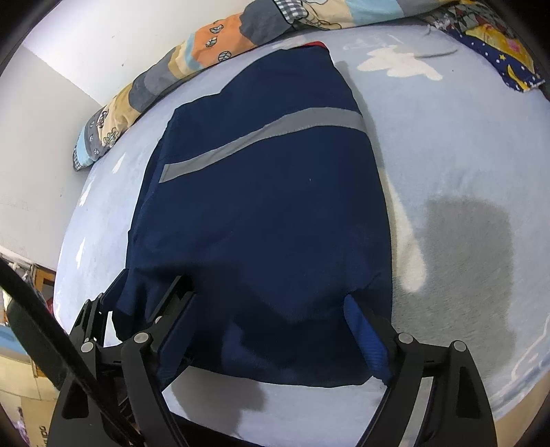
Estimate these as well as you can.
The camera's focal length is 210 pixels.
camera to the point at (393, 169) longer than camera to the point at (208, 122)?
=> No.
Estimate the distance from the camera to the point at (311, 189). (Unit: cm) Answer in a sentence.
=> The z-distance from the camera to the point at (311, 189) is 13.1 cm.
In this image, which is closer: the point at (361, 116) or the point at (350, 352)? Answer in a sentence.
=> Of the point at (350, 352) and the point at (361, 116), the one nearer the lens is the point at (350, 352).
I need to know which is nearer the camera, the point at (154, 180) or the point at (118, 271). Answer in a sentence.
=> Between the point at (154, 180) and the point at (118, 271), the one more in the foreground is the point at (154, 180).
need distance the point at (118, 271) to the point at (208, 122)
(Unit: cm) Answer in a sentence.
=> The distance separating the point at (118, 271) and the point at (208, 122) is roughly 27.6 cm.
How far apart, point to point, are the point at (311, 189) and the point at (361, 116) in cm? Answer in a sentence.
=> The distance separating the point at (311, 189) and the point at (361, 116) is roughly 9.2 cm.
